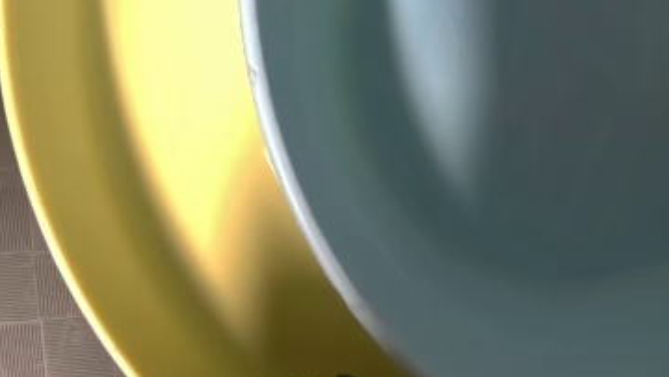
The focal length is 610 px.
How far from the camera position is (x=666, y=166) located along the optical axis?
0.383 ft

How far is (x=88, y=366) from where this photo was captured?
0.11 m

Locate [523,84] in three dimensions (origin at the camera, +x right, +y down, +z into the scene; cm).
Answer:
(3.5, -1.9, 11.3)

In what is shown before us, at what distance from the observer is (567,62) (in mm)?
114

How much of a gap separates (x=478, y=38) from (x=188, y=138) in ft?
0.18

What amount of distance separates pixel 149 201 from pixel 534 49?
0.07 m

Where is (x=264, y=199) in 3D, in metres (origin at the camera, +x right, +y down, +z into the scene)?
(-0.013, 0.002, 0.108)

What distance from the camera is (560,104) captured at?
114mm

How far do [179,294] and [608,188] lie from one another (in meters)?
0.08

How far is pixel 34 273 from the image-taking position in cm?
10.7

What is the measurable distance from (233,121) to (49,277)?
0.04 m

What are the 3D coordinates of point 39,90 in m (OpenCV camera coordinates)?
(-0.047, -0.016, 0.095)

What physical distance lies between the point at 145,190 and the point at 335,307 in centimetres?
4.0

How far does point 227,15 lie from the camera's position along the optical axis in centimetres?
10.6

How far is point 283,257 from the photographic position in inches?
4.27

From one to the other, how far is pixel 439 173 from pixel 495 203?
12mm

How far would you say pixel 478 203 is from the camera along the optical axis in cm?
11.2

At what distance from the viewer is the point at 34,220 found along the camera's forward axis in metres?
0.11
